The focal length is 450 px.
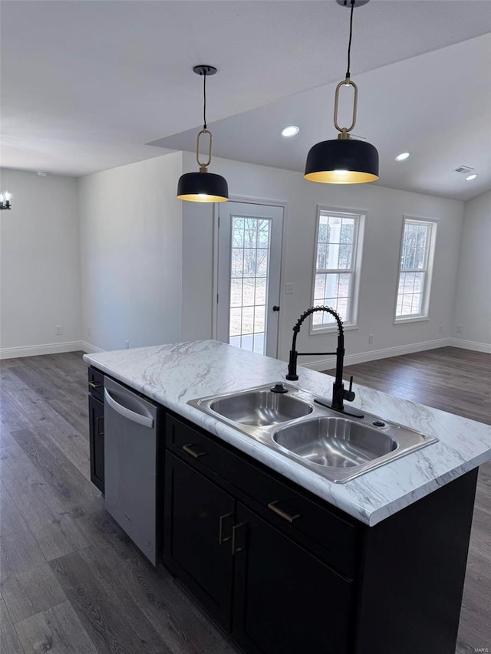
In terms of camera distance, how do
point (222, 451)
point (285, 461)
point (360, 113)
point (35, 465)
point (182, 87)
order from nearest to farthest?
point (285, 461)
point (222, 451)
point (182, 87)
point (35, 465)
point (360, 113)

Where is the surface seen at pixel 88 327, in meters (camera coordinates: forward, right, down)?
(6.39, -2.24, 0.00)

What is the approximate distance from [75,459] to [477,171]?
20.7ft

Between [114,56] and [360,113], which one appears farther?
[360,113]

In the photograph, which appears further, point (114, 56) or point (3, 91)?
point (3, 91)

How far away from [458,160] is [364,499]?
580cm

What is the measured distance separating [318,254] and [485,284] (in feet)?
11.4

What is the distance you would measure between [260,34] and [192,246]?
2547mm

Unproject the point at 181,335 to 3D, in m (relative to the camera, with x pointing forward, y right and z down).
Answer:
(4.46, -0.64, 0.08)

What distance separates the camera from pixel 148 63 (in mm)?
2318

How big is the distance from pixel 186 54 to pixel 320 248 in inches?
150

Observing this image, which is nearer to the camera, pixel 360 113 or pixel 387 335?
pixel 360 113

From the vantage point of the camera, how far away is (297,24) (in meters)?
1.89

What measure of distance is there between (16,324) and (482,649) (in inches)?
237

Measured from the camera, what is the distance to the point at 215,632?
1.83m

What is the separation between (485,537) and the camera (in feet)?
8.26

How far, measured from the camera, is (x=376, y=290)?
6457 millimetres

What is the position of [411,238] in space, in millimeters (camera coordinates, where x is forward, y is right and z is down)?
(7051, 2613, -1400)

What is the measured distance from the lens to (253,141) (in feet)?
14.0

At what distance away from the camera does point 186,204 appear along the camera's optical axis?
14.2ft

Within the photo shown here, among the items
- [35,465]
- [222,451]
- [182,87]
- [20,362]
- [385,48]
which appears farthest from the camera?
[20,362]

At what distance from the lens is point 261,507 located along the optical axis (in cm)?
147

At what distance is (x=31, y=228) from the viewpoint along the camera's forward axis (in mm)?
5965
